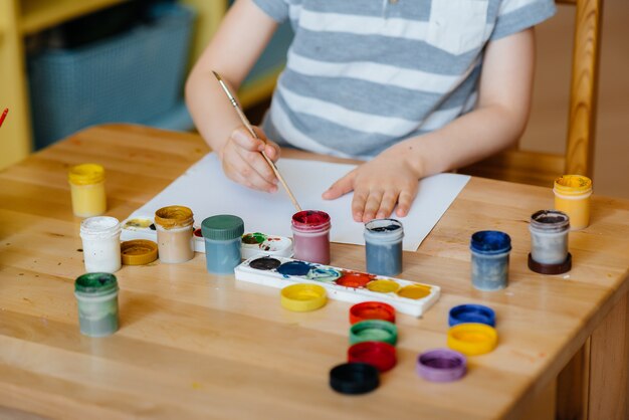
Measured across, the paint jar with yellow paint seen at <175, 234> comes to 3.1 centimetres.
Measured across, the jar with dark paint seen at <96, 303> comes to 3.2 centimetres.
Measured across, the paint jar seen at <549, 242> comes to 3.2 centimetres.
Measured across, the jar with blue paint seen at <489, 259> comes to 3.1 centimetres.
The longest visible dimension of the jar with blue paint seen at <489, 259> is 5.2 centimetres.
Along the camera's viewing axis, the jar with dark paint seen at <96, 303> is 123.5 centimetres out.
